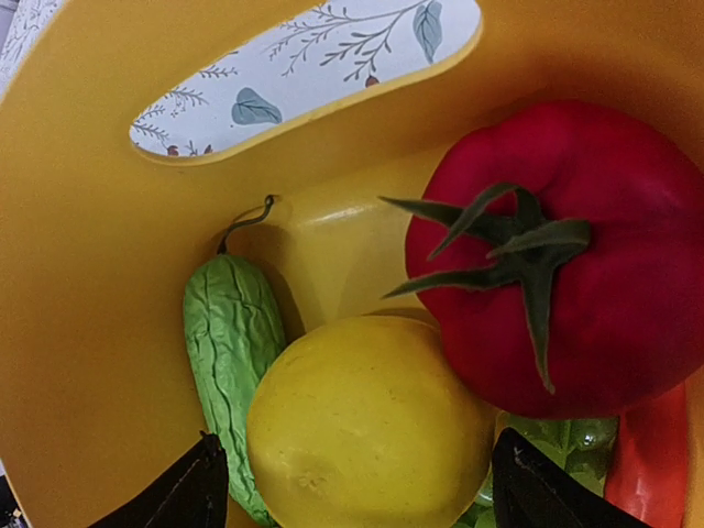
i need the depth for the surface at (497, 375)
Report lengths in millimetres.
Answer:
74
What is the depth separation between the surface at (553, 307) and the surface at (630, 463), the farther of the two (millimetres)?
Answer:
26
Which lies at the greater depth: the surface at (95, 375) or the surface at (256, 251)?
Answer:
surface at (256, 251)
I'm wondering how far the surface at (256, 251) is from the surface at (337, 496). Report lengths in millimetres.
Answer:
105
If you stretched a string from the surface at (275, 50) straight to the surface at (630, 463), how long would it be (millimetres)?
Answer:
220
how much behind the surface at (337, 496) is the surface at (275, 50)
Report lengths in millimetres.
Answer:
77
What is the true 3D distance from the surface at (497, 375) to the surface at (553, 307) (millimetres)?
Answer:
21
